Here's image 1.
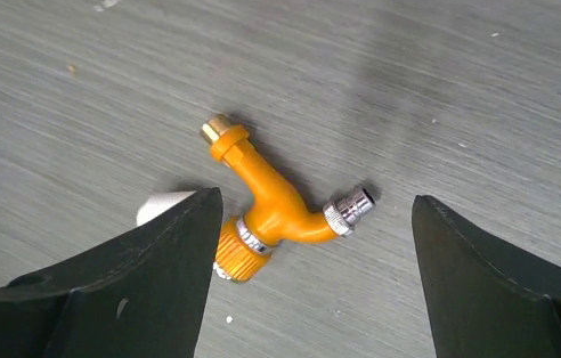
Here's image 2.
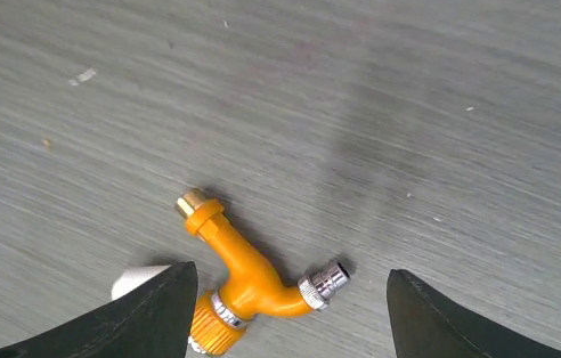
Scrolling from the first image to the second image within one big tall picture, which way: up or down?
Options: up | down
up
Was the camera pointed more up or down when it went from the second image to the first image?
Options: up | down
down
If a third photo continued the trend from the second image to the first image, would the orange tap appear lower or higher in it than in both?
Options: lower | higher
higher
